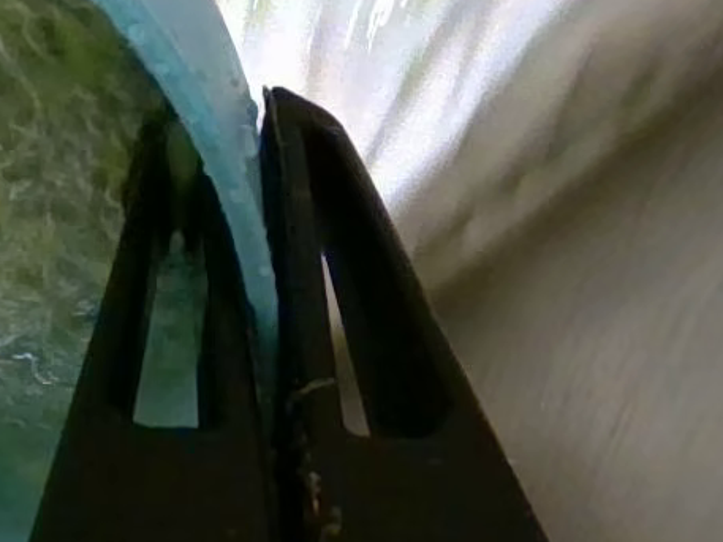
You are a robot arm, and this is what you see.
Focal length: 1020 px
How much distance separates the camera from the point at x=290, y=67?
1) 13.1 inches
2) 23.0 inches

1

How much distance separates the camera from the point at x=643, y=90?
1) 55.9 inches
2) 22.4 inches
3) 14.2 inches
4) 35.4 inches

3

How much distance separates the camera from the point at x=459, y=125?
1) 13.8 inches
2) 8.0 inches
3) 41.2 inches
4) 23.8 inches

1

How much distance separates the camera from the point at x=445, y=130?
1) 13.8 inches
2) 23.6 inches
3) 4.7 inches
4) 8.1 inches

1

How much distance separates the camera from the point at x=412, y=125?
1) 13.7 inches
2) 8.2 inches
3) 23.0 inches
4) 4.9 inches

1

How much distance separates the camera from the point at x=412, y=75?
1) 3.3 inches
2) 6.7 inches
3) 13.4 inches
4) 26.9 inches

3

